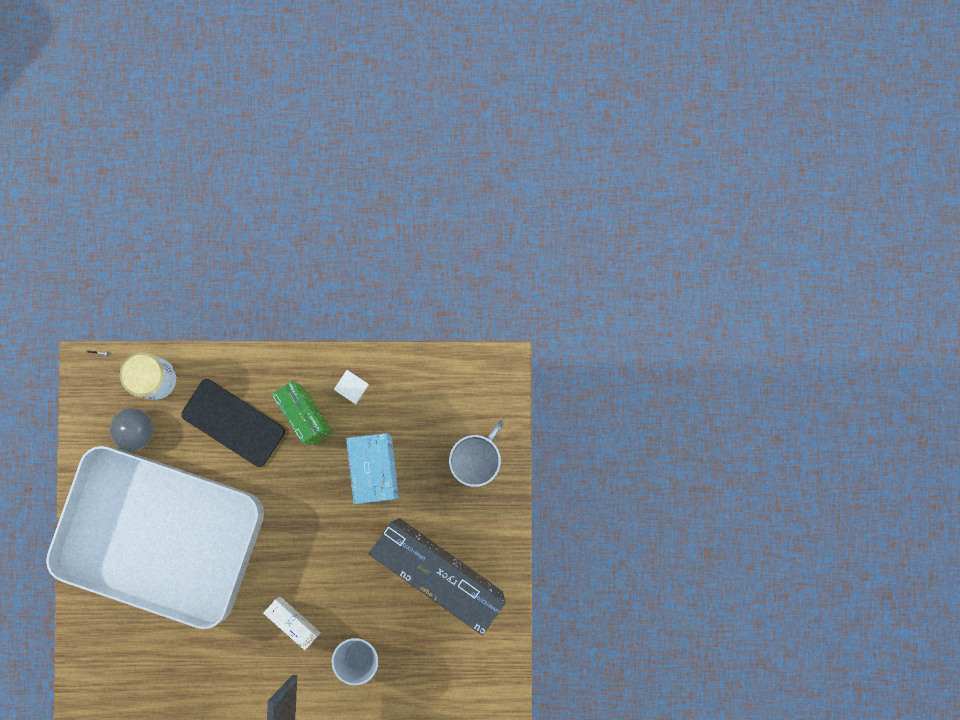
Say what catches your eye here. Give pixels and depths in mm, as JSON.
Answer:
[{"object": "bin", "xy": [155, 537], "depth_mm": 2822}, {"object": "box", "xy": [372, 468], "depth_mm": 2665}]

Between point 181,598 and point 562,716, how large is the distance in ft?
3.171

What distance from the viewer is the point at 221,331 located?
11.604 ft

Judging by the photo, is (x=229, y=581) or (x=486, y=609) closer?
(x=486, y=609)

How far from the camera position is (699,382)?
11.590ft

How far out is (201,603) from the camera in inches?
110.84

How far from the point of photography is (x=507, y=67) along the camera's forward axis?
11.722ft

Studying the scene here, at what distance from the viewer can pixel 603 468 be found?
3521mm

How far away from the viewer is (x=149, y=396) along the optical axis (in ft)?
8.996

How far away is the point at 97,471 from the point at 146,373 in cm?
21.1

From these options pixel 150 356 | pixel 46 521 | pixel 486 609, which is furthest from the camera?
pixel 46 521

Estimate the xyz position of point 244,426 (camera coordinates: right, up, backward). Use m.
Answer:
(-0.365, -0.103, -2.829)

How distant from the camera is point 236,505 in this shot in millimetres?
2826

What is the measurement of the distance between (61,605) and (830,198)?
5.487 ft

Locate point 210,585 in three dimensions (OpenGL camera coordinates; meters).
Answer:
(-0.416, -0.348, -2.817)

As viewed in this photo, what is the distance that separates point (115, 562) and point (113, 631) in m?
0.106

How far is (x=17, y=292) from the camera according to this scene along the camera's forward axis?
3.541 metres

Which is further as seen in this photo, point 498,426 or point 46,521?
point 46,521
